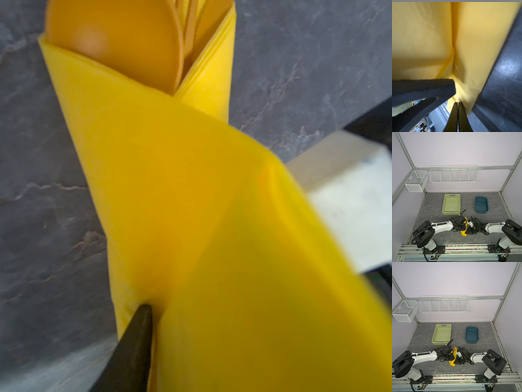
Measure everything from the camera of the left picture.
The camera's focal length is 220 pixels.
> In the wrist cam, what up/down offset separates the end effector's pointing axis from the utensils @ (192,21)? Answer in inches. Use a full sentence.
In the wrist camera image, the vertical offset of the utensils @ (192,21) from the gripper's pointing line is 4.1 in up.
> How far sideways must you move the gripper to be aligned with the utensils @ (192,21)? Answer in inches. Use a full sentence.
To be in line with the utensils @ (192,21), the fingertips should slide 0.3 in to the right.
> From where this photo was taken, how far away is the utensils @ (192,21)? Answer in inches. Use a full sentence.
The depth at the utensils @ (192,21) is 3.3 in.
